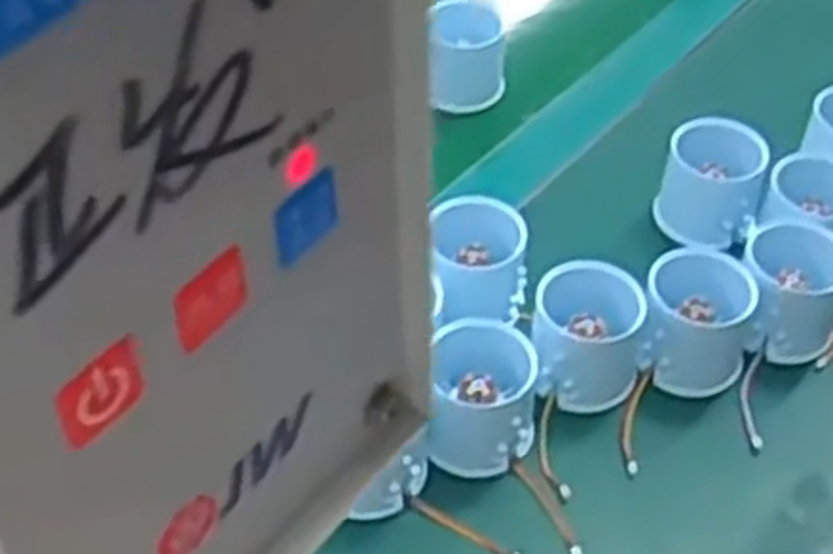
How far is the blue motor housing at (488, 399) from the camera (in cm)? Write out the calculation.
Edge pixels: (481, 318), (481, 479)
Actual size ≈ 7.4 cm
Size in pixels = 479 - 318 = 161 px
Focal length ≈ 1260 px
Distance from the camera = focal length · actual size / size in pixels = 1260 · 7.4 / 161 = 57.9 cm
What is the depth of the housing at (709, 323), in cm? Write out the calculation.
Edge pixels: (702, 247), (702, 399)
Actual size ≈ 7.4 cm
Size in pixels = 399 - 247 = 152 px
Distance from the camera = focal length · actual size / size in pixels = 1260 · 7.4 / 152 = 61.3 cm
